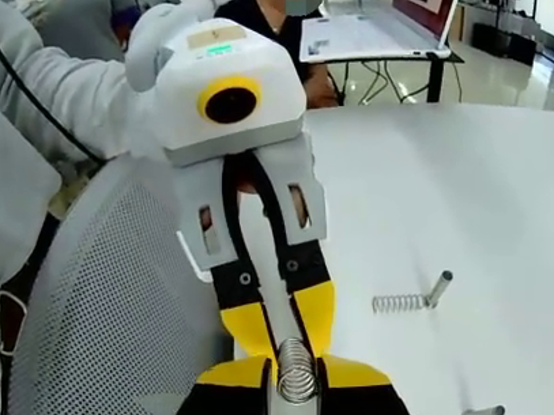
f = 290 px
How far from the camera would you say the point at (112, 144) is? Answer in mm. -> approximately 226 millimeters
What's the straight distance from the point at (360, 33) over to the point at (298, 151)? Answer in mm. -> approximately 478 millimeters
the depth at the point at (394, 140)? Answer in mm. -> approximately 461 millimeters
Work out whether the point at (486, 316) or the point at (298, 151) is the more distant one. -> the point at (486, 316)
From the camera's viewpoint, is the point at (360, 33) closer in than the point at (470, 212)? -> no
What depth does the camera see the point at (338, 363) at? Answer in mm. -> approximately 95 millimeters
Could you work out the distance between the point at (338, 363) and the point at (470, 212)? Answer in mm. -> approximately 340 millimeters
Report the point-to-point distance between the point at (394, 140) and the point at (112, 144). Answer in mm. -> approximately 424 millimeters
